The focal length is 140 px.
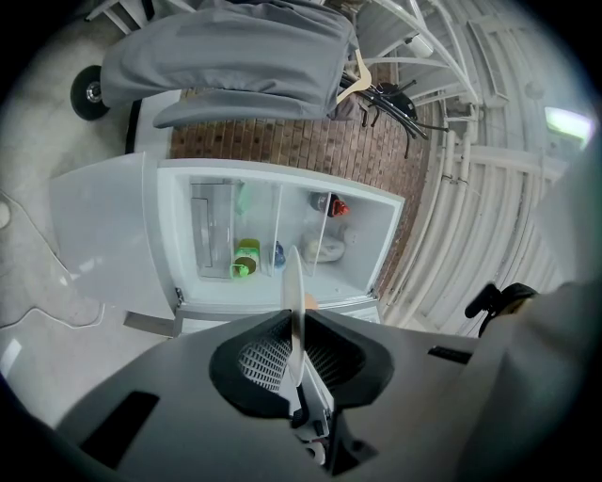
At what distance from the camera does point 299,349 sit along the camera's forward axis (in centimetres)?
9.8

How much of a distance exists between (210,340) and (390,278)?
591 millimetres

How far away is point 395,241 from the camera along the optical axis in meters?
0.483

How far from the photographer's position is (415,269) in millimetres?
394

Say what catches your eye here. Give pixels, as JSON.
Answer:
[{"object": "plate", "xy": [293, 282]}]

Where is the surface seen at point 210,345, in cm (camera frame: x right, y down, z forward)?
(-4.1, 4.8, 5.0)

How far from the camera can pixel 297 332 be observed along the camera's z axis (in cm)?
10.0

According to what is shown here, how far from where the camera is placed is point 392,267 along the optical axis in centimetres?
48.3

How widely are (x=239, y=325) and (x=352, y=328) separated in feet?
0.217

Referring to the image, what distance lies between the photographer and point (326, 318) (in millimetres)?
86

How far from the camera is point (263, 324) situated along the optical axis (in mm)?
78

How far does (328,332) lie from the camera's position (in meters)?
0.075

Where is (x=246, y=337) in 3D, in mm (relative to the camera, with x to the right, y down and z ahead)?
(-27, 50, 62)
